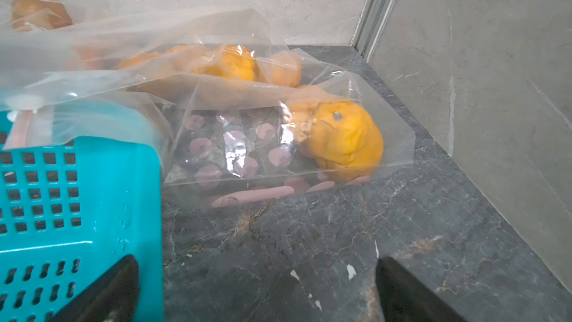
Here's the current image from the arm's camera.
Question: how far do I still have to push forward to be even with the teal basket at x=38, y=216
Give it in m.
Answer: approx. 0.061 meters

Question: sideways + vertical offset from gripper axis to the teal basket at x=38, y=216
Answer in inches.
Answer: 6.2 inches to the left / 1.5 inches down

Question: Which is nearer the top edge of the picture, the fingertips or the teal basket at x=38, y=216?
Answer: the teal basket at x=38, y=216

